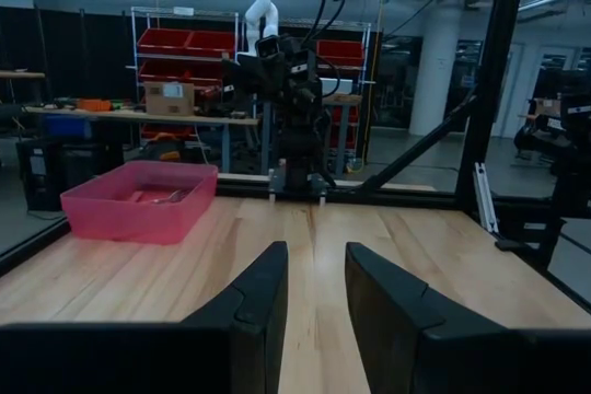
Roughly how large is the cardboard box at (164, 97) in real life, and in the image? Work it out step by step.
True span ≈ 36.0 cm
Endpoints: (145, 97), (194, 99)
Span in pixels = √((194 − 145)² + (99 − 97)²) = 49 px
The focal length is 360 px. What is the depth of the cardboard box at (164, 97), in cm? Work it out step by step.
Depth = focal length × true span / span in pixels = 360 × 36.0 / 49 = 264.5 cm
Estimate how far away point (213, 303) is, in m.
0.066
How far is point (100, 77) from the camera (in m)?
3.758
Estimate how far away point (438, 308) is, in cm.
6.7
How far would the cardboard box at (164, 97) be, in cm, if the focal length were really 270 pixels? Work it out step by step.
Depth = focal length × true span / span in pixels = 270 × 36.0 / 49 = 198.4 cm
